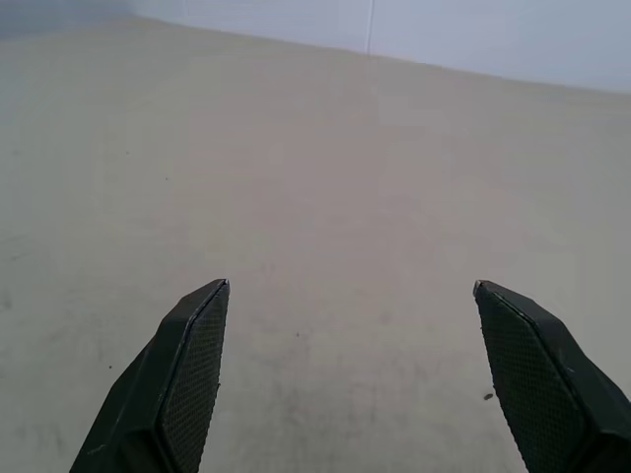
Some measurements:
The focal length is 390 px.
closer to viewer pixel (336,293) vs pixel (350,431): pixel (350,431)
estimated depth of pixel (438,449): 14 cm
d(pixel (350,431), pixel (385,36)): 57 cm
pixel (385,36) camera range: 57 cm
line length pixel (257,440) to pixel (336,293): 8 cm
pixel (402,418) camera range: 15 cm
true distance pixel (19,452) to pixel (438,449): 16 cm
